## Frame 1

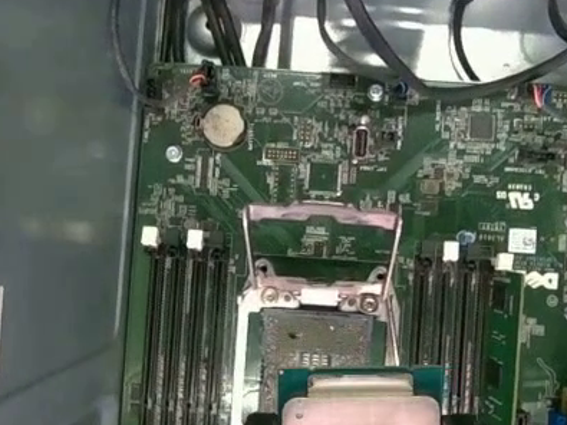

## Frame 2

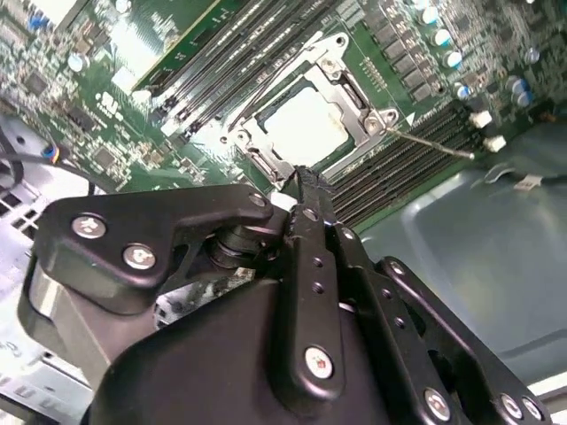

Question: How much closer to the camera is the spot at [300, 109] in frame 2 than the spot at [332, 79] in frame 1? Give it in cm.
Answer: 5.8 centimetres.

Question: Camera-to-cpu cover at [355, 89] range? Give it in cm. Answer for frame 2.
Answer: 21.3 centimetres.

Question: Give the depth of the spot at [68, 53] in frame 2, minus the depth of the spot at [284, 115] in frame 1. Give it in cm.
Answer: -6.5 centimetres.

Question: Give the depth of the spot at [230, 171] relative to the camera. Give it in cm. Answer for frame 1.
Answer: 27.5 centimetres.

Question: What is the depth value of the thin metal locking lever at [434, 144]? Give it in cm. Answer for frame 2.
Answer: 22.9 centimetres.

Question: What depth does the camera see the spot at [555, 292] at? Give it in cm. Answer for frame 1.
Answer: 26.0 centimetres.

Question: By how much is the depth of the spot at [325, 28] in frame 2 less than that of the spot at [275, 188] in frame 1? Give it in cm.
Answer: 7.5 centimetres.

